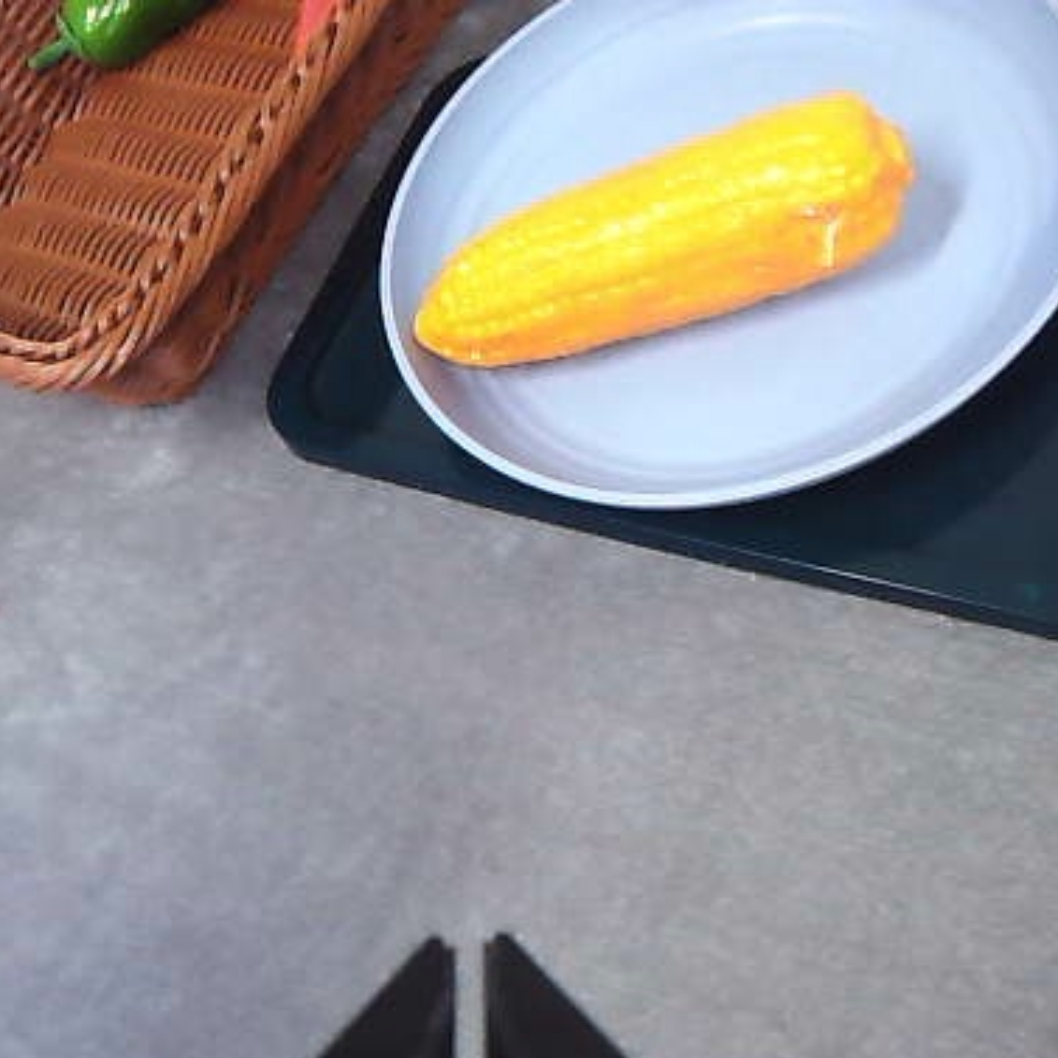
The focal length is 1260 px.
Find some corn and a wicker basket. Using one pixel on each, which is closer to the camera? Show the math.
Corn: pixel (761, 209), depth ≈ 31.8 cm
Wicker basket: pixel (68, 225), depth ≈ 49.6 cm
Depths: 31.8 < 49.6
Closer to the camera: corn
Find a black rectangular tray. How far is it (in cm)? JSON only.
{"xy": [1053, 506], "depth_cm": 30.6}
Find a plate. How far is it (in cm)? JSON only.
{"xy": [767, 399], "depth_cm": 34.2}
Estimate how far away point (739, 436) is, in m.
0.341
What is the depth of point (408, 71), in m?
0.452
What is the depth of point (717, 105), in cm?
38.9
